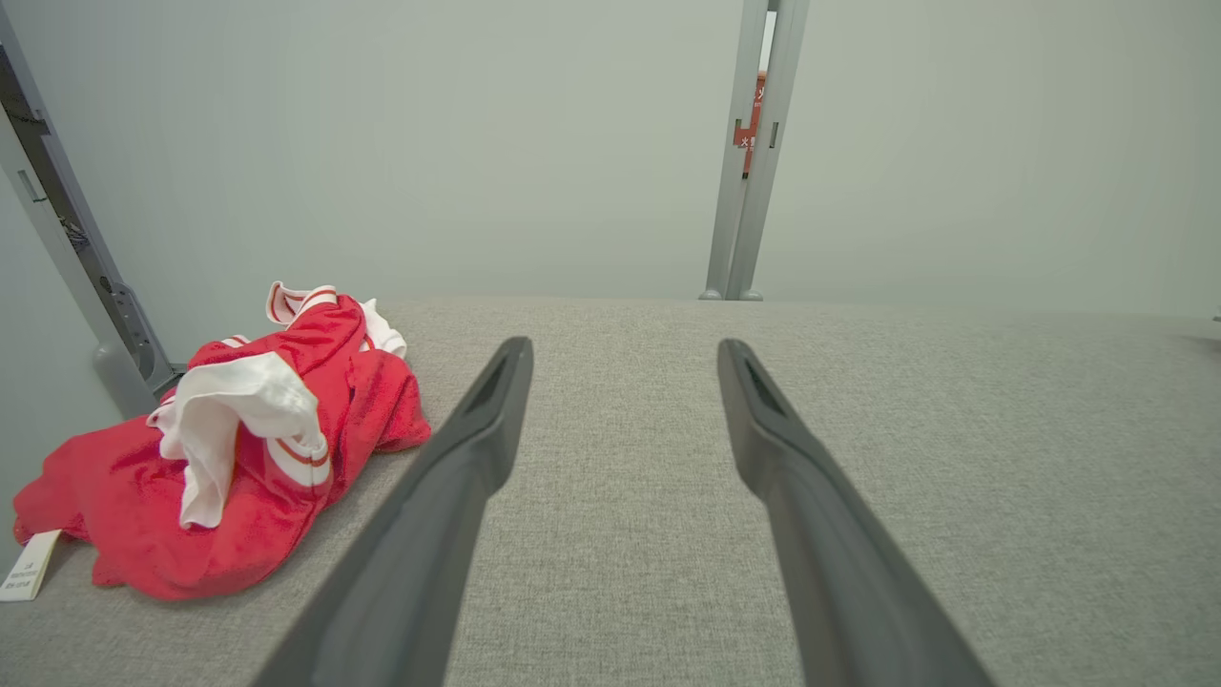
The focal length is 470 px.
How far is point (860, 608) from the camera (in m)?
0.053
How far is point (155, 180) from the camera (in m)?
0.653
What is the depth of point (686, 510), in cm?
23.1
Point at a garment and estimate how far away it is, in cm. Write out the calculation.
Position in the image: (196, 488)
Opposite edges: (174, 392), (293, 548)
Span in pixels = sqrt((293 - 174)**2 + (548 - 392)**2) = 196 px
Physical span ~ 8.2 cm
Distance from the camera = focal length * physical span / span in pixels = 470 * 8.2 / 196 = 19.7 cm
